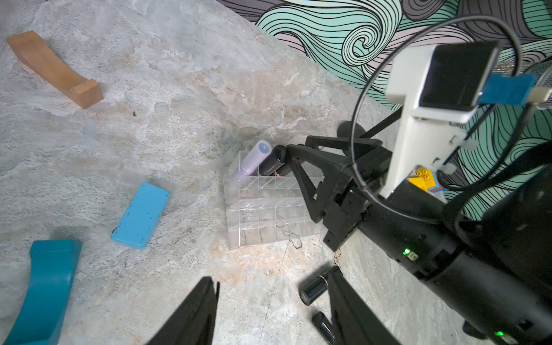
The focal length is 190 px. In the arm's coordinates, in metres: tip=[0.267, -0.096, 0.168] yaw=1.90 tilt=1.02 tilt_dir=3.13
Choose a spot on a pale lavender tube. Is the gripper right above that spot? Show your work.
Pale lavender tube: pixel (261, 150)
Where the gripper would land: (205, 282)
Gap right in the image ≈ 0.017 m
Gap up in the image ≈ 0.111 m
Image right, in the arm's axes = (cos(yaw), sin(yaw)) = (cos(1.90), sin(1.90)) = (-0.323, 0.946)
Image up, in the arm's axes = (-sin(yaw), cos(yaw)) = (-0.946, -0.323)
Move = gap right × image right + gap up × image up = 0.017 × (-0.323, 0.946) + 0.111 × (-0.946, -0.323) = (-0.110, -0.020) m
New position = tip + move = (0.267, -0.096) + (-0.110, -0.020) = (0.157, -0.116) m
Length of the move = √((-0.110)² + (-0.020)²) = 0.112 m
Lined up (within 0.02 m)? 0.112 ≥ 0.02, so no
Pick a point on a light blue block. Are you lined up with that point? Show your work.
Light blue block: pixel (133, 231)
Where the gripper would land: (205, 282)
Gap right in the image ≈ -0.078 m
Gap up in the image ≈ 0.040 m
Image right, in the arm's axes = (cos(yaw), sin(yaw)) = (cos(1.90), sin(1.90)) = (-0.323, 0.946)
Image up, in the arm's axes = (-sin(yaw), cos(yaw)) = (-0.946, -0.323)
Move = gap right × image right + gap up × image up = -0.078 × (-0.323, 0.946) + 0.040 × (-0.946, -0.323) = (-0.013, -0.087) m
New position = tip + move = (0.267, -0.096) + (-0.013, -0.087) = (0.254, -0.183) m
Length of the move = √((-0.013)² + (-0.087)²) = 0.088 m
Lined up (within 0.02 m)? 0.088 ≥ 0.02, so no
